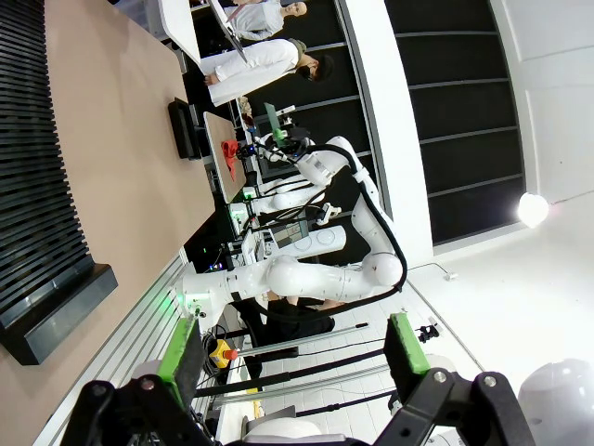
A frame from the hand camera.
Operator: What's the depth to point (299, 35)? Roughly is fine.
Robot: 4.2 meters
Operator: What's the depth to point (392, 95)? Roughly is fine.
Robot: 4.3 meters
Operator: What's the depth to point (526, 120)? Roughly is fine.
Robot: 4.4 meters
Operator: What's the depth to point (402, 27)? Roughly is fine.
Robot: 4.1 meters
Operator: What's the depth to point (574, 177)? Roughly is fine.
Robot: 3.7 meters
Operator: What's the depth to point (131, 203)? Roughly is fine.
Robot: 0.6 meters
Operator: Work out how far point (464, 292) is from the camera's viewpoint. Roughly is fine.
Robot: 4.0 meters
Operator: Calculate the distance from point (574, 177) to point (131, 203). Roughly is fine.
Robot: 5.4 meters
